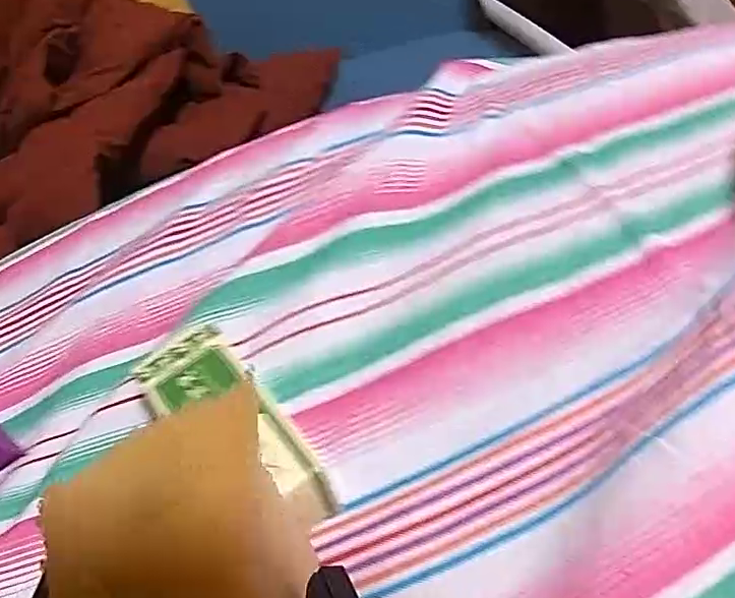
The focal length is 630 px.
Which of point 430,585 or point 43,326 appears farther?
point 43,326

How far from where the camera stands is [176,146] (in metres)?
0.544

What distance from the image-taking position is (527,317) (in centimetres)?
21.7

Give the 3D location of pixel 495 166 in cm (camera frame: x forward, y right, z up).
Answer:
(27.4, 5.9, 6.0)

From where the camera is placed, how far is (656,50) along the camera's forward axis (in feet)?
1.074

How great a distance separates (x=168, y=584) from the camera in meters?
0.083

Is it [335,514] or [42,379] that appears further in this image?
[42,379]

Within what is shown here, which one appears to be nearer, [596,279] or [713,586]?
[713,586]

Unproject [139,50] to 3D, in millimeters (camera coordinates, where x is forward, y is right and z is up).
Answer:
(555, -205, 253)

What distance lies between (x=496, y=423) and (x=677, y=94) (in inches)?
8.76

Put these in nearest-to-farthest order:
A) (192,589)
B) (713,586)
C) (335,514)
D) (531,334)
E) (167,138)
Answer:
(192,589), (713,586), (335,514), (531,334), (167,138)

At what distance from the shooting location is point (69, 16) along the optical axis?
0.580 metres

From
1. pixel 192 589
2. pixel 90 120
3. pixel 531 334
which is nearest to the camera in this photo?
pixel 192 589

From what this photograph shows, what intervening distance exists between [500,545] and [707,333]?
4.04 inches

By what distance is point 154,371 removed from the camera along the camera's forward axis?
0.625 ft

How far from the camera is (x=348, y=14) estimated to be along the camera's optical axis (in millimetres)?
757

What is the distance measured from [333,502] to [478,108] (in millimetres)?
214

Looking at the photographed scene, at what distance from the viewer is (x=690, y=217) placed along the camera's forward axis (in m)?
0.237

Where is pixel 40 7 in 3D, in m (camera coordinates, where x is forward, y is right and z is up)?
(0.564, -0.324, 0.337)

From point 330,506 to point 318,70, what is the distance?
0.604m

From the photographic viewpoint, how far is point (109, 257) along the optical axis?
11.20 inches

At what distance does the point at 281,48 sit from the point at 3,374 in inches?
24.78

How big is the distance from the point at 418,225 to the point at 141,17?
19.26 inches
